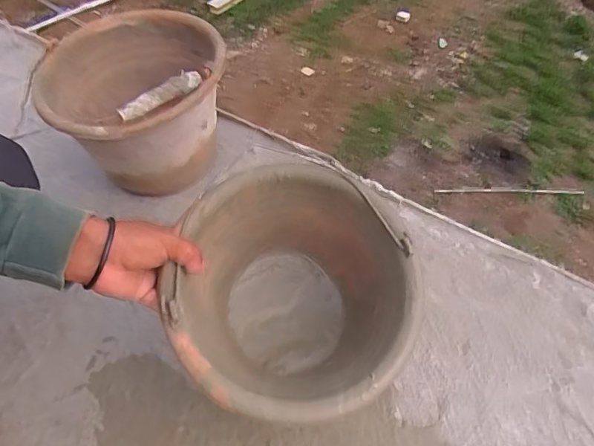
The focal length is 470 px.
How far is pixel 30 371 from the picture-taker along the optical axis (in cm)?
61.4

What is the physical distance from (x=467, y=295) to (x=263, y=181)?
1.099 ft

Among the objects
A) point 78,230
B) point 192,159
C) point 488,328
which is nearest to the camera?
point 78,230

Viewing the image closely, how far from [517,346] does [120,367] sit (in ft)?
1.664

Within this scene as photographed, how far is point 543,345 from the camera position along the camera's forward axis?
59.8 centimetres

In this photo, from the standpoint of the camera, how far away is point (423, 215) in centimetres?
73.1

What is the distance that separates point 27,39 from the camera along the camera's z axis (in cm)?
107.0

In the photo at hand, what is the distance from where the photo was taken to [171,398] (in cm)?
58.0

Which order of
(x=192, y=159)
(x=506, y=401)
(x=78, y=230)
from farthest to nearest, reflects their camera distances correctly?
(x=192, y=159) > (x=506, y=401) > (x=78, y=230)

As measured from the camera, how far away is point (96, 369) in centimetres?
61.2

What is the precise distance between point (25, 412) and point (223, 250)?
1.060 feet

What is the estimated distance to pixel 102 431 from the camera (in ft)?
1.846

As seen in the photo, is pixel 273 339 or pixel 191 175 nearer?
pixel 273 339

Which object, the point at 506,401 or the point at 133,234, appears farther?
the point at 506,401

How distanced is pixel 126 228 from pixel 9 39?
965 mm

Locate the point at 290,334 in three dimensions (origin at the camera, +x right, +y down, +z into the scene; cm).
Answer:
(-0.8, 13.8, 58.4)

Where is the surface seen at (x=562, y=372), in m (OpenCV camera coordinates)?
(0.323, 0.181, 0.576)

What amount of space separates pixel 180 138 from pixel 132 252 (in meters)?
0.309

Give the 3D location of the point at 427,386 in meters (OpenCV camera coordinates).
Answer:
(0.158, 0.198, 0.574)

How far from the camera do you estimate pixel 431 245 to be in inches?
27.33

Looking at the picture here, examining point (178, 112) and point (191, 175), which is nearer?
point (178, 112)

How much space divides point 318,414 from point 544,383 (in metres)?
0.319

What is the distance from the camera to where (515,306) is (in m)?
0.631
